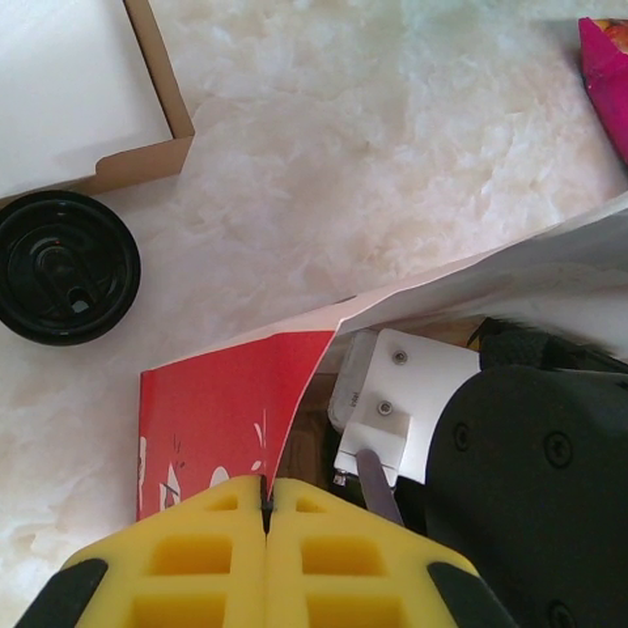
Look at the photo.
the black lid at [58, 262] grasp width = 89 mm.
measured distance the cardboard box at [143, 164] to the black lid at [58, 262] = 80 mm.
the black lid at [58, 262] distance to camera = 311 mm.
